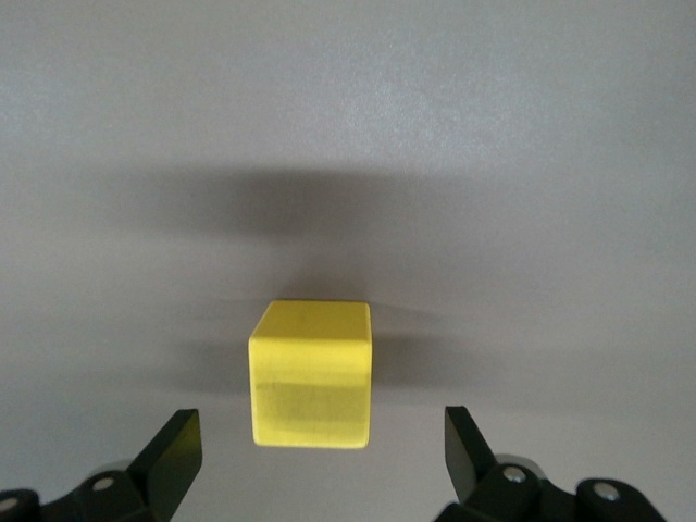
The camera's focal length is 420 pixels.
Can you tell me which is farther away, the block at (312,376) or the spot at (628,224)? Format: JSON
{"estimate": "spot at (628,224)"}

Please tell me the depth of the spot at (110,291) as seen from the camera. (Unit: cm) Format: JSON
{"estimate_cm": 21.5}

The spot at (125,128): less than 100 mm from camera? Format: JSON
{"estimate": false}

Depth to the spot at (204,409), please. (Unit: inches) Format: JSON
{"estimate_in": 9.0}

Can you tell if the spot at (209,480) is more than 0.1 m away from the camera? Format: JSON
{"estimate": true}

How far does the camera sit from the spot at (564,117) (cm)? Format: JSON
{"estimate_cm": 18.9}

